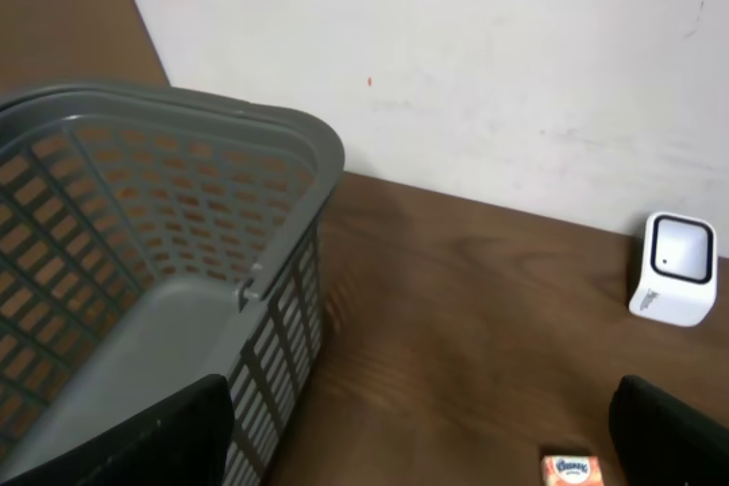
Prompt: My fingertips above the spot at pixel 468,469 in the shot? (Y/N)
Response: Y

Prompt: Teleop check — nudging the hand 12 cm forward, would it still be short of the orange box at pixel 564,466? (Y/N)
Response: Y

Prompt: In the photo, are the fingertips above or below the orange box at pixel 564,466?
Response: Above

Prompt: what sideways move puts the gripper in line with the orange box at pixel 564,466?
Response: 14.5 cm to the right

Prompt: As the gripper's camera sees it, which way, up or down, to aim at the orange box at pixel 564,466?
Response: Down

